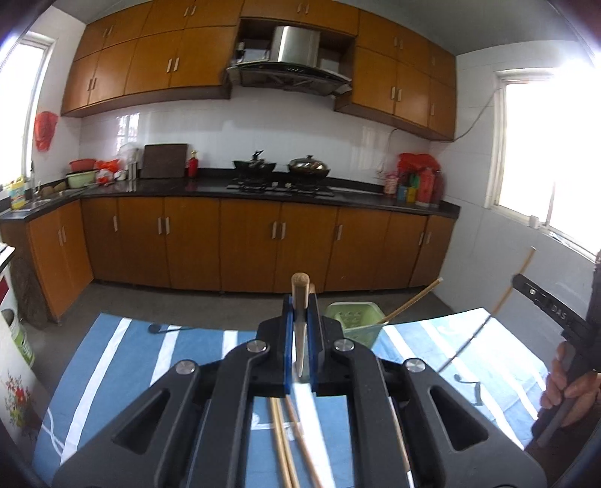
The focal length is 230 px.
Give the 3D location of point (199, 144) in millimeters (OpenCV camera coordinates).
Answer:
(-822, -822, 1629)

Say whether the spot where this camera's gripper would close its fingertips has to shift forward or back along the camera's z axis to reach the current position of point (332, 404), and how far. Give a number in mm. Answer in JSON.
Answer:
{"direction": "forward", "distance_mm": 194}

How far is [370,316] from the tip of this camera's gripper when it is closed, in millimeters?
295

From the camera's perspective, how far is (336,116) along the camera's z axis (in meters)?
1.748

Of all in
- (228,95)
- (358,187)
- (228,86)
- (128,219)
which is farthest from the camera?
(358,187)

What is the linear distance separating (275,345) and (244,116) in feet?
6.334

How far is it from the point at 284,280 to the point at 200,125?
1.407m

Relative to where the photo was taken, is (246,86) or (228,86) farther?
(246,86)

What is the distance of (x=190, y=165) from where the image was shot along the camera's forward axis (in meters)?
1.606

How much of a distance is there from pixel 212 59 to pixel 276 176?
1.033m

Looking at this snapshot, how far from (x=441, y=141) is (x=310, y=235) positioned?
1.669 metres

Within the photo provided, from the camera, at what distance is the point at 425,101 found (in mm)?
1457

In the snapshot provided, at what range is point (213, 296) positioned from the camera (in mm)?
1549

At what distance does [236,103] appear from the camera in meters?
1.566

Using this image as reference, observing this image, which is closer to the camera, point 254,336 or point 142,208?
point 254,336

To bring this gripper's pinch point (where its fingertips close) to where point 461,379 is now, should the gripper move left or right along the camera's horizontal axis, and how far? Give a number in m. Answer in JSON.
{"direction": "right", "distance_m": 0.362}

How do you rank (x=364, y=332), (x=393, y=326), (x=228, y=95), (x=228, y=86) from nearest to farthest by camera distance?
(x=364, y=332)
(x=393, y=326)
(x=228, y=86)
(x=228, y=95)

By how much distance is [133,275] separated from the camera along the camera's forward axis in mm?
1358

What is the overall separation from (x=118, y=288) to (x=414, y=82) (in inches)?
113.81

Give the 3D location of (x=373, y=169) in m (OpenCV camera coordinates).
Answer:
(0.677, -0.698, 1.977)

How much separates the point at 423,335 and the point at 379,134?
188.7 centimetres

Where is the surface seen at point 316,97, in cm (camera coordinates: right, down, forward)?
(13.8, -125.0, 165.9)

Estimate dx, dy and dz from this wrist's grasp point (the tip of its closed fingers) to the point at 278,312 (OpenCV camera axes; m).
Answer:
(-0.145, 0.417, 1.378)

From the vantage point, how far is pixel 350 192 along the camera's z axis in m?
1.847

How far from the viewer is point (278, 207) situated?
138.7 cm

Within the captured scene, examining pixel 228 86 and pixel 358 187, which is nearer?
pixel 228 86

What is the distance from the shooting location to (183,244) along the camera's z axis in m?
1.354
